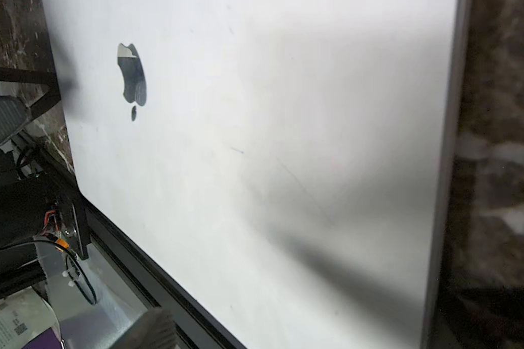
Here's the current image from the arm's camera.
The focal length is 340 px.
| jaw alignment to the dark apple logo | left 8.6 cm, up 4.1 cm |
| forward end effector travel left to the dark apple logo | 10.4 cm |
